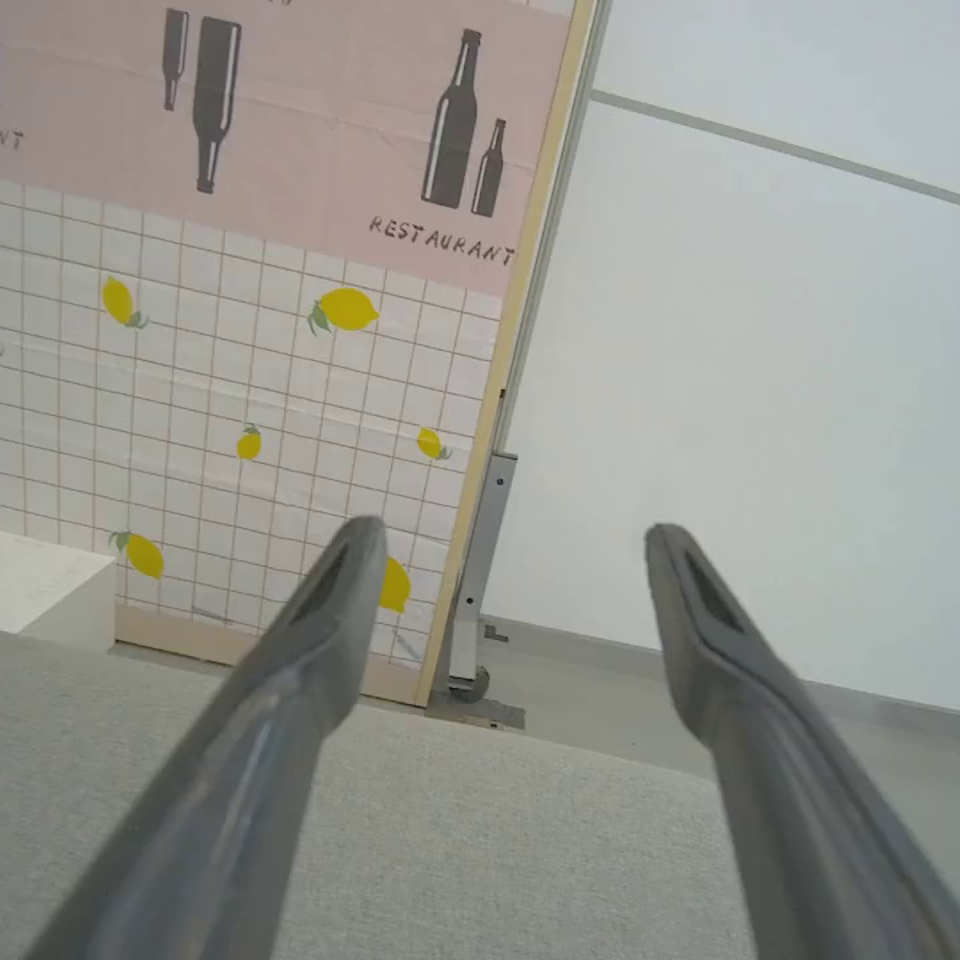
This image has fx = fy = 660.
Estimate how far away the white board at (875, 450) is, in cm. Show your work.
Physical span: about 79.4 cm
Opposite edges: (813, 680), (944, 202)
Span in the image = sqrt((944 - 813)^2 + (680 - 202)^2) = 496 px
Depth = focal length * physical span / span in the image = 660 * 79.4 / 496 = 105.7 cm
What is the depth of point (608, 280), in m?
0.969
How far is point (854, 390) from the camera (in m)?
1.009
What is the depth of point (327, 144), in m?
0.764
